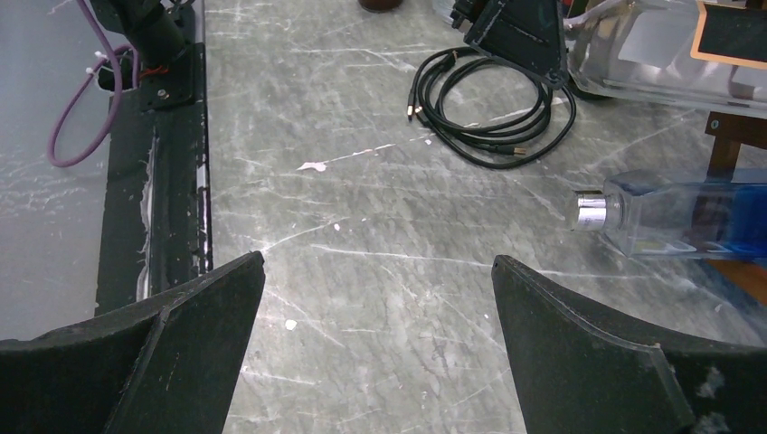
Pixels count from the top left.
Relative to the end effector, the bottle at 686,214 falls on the right.
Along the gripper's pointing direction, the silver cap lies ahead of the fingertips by 11.9 cm.
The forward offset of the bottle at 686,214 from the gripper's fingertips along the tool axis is 10.4 cm.
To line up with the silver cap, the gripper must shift right.
